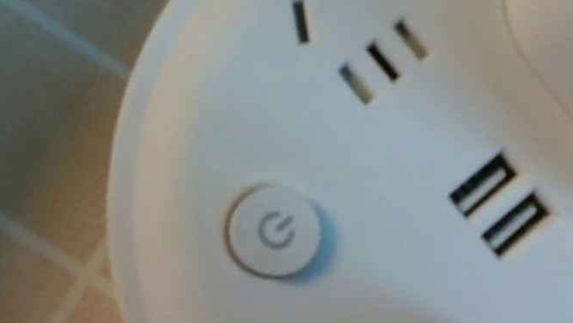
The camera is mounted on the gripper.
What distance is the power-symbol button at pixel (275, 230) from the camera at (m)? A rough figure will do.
approximately 0.13 meters
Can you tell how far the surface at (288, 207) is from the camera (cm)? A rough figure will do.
approximately 13 centimeters
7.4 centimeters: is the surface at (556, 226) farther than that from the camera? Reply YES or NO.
YES
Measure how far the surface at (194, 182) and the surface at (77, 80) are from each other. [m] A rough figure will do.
approximately 0.04 meters
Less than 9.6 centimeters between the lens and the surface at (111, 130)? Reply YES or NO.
NO
